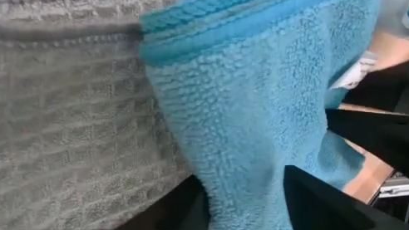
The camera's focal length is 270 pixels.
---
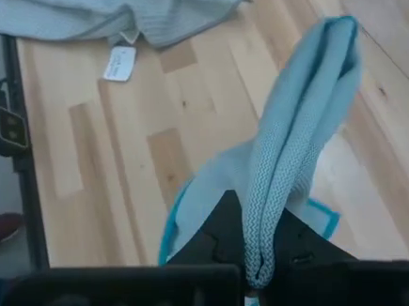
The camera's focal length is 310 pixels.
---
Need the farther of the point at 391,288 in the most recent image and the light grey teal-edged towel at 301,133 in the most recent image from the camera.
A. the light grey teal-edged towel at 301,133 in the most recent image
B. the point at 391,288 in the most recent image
A

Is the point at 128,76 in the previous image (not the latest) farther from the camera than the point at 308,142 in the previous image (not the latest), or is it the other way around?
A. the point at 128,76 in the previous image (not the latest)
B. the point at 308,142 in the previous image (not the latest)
B

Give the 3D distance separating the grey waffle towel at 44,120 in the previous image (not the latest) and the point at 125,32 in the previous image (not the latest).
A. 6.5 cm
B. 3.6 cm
B

